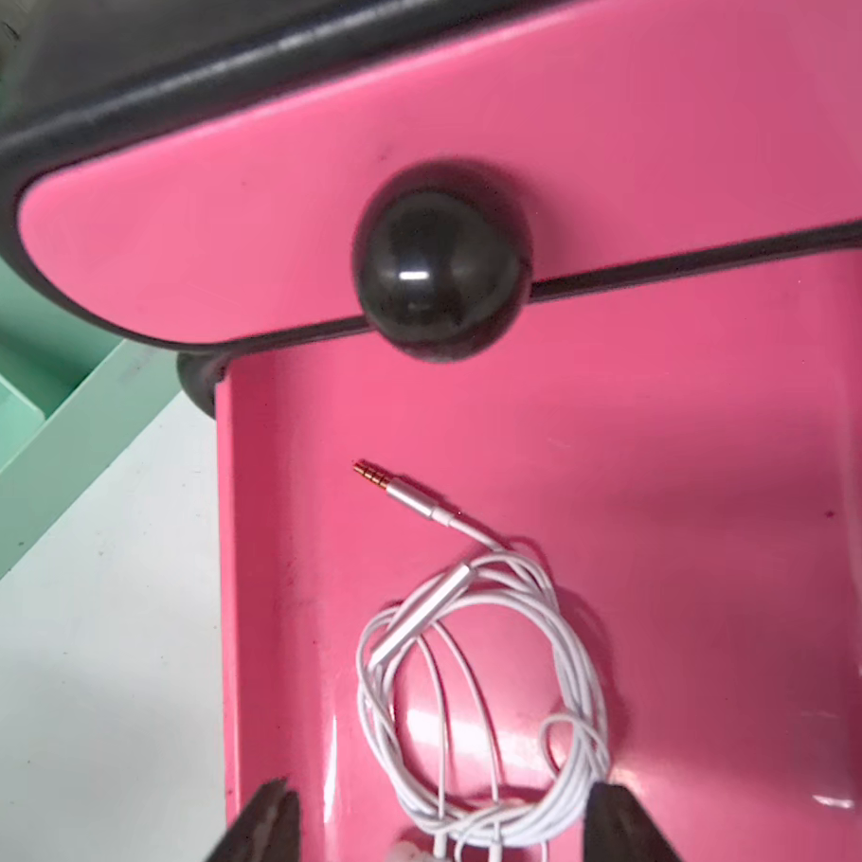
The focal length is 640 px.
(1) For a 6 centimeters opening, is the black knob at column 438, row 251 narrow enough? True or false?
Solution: true
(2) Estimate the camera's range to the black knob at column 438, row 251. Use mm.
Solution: approximately 102 millimeters
